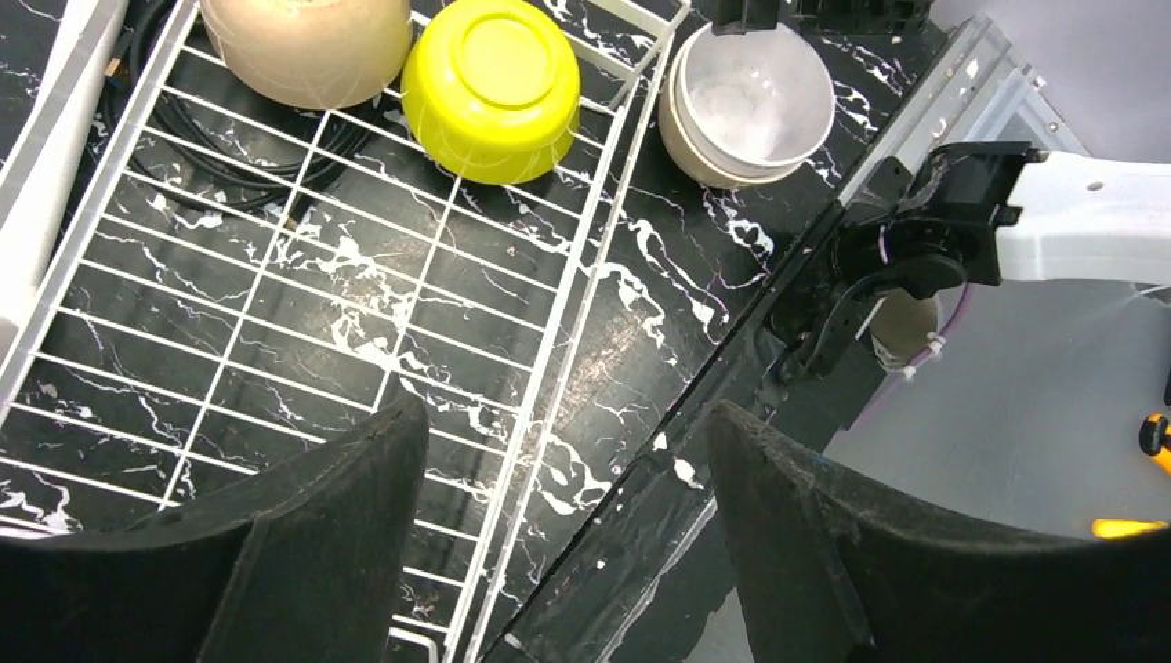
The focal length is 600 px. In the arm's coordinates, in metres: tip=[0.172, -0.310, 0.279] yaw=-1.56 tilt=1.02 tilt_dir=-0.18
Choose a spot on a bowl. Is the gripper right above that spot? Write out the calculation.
Bowl: at (489, 75)
Going straight down, the gripper lands at: (455, 405)
Offset right in the picture: about 0.005 m
Offset up in the picture: about 0.182 m
Picture right, in the arm's axes = (cos(yaw), sin(yaw)) = (cos(-1.56), sin(-1.56)) = (0.011, -1.000)
Picture up, in the arm's axes = (-sin(yaw), cos(yaw)) = (1.000, 0.011)
Move = offset right * picture right + offset up * picture up = 0.005 * (0.011, -1.000) + 0.182 * (1.000, 0.011) = (0.182, -0.003) m
Goal = tip + move = (0.172, -0.310) + (0.182, -0.003) = (0.354, -0.313) m
Length of the move = sqrt(0.182^2 + (-0.003)^2) = 0.182 m
Lined up (within 0.02 m)? 0.182 >= 0.02, so no
